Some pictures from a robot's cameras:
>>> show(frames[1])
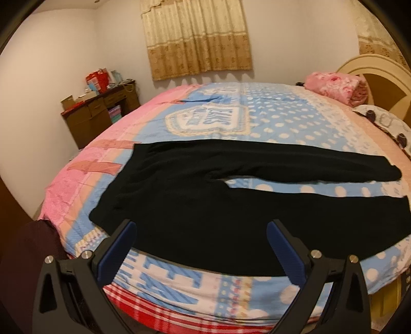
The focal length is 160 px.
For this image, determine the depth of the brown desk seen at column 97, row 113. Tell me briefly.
Somewhere near 150.0 centimeters.
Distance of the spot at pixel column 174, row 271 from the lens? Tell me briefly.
Estimated at 20.4 centimeters.
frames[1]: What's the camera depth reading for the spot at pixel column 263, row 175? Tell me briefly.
Close to 29.3 centimeters.
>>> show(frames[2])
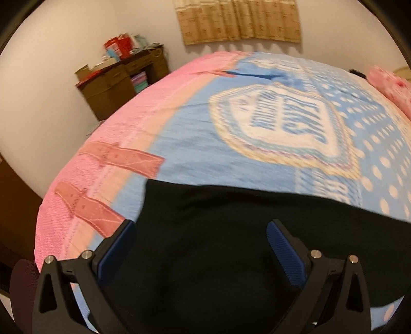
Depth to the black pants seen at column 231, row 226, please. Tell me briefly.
16.7 centimeters from the camera.
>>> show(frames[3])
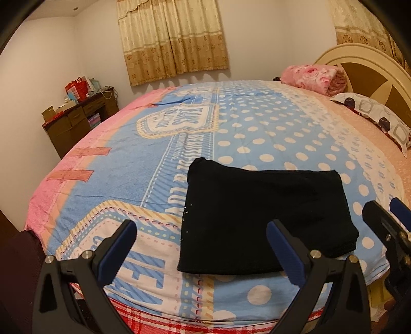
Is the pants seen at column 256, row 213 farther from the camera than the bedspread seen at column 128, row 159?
no
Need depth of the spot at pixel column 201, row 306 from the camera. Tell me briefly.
Approximately 15.3 centimeters.
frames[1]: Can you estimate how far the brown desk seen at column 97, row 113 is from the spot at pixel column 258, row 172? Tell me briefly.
Somewhere around 197.4 centimeters.
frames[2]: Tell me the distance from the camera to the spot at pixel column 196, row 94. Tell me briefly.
The depth is 38.4 centimeters.
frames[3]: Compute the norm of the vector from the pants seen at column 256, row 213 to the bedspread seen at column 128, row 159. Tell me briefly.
Around 35.5 centimeters, point to point.
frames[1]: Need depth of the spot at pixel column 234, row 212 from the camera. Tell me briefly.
Close to 24.2 centimeters.
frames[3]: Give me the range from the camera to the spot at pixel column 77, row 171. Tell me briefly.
38.5 centimeters, roughly.
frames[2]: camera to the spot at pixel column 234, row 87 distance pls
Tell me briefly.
It's 40.0 centimeters away.
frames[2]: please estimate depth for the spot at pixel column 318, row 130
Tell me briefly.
It's about 24.5 centimeters away.
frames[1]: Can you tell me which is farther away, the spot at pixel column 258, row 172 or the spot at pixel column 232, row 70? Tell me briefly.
The spot at pixel column 232, row 70, by depth.
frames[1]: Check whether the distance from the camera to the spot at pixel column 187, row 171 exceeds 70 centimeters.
no
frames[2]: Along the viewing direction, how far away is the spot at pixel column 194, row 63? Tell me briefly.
Somewhere near 74.5 centimeters.
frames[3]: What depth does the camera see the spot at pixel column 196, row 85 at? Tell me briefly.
About 118.3 centimeters.
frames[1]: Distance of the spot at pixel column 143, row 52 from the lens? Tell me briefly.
I'd estimate 180.8 centimeters.
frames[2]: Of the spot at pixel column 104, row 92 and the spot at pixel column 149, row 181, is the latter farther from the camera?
no
